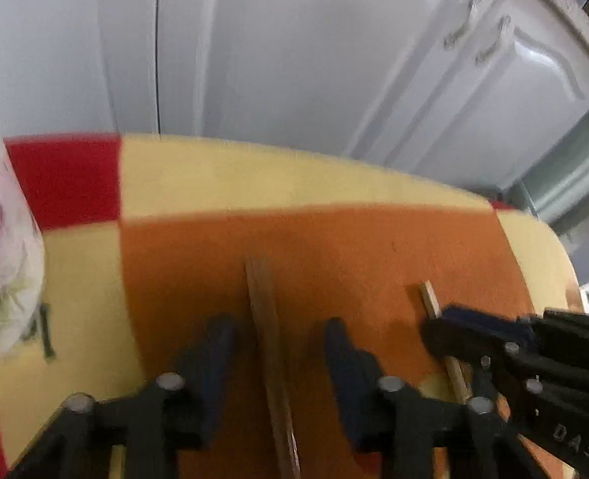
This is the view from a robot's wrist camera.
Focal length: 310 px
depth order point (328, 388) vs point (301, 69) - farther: Point (301, 69)
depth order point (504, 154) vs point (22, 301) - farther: Point (504, 154)
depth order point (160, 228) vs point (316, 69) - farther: Point (316, 69)
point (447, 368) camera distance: 140 millimeters
